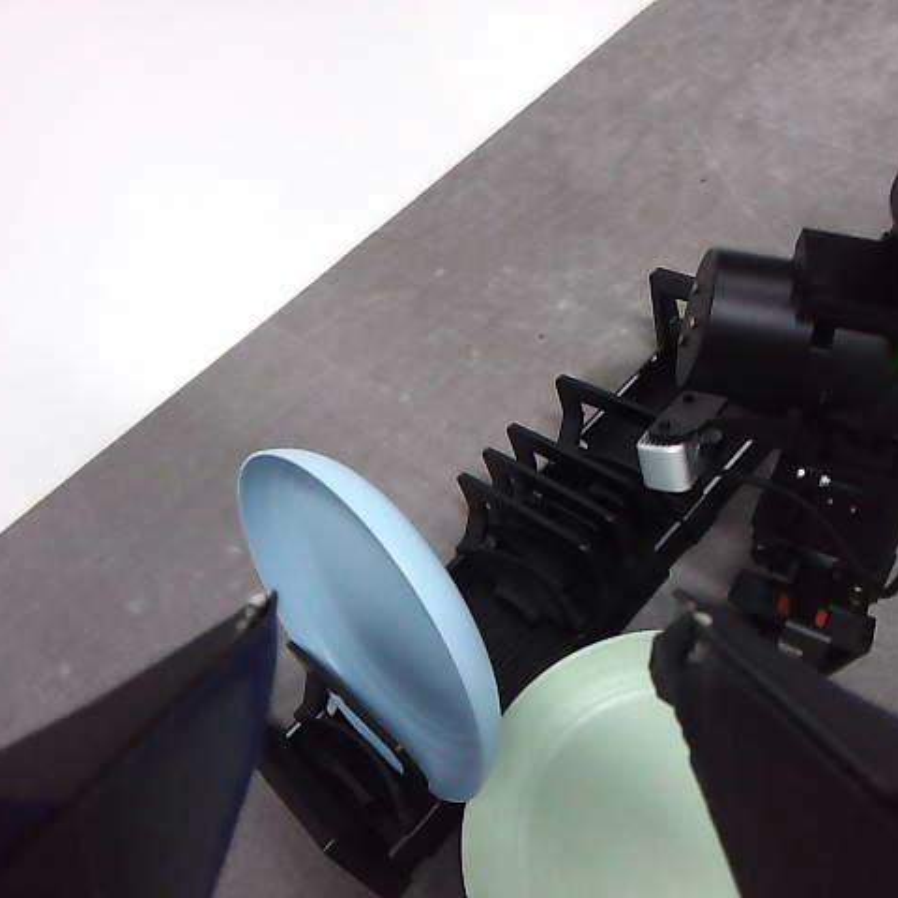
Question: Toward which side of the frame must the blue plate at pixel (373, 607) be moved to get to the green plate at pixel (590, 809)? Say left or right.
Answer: Right.

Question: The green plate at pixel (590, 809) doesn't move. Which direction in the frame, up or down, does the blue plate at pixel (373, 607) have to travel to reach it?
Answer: Down.

